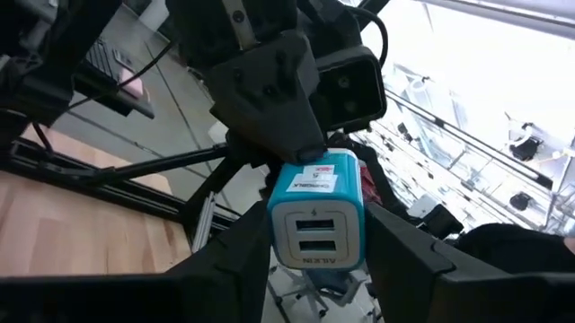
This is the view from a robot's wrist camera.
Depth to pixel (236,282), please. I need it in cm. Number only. 6.3
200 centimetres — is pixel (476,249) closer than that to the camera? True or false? true
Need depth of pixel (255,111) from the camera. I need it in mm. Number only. 154
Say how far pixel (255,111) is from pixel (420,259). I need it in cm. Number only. 11.2
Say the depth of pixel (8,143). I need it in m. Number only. 0.451
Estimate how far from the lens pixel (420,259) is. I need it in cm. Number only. 6.6
